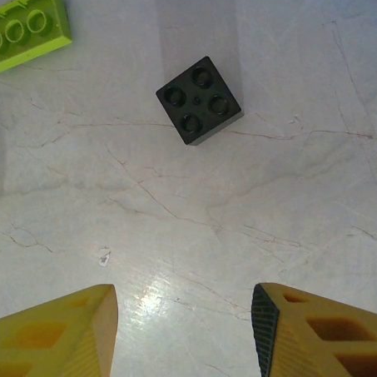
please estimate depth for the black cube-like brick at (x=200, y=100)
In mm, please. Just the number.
156
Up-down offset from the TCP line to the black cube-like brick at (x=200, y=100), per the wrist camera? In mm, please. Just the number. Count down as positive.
-37
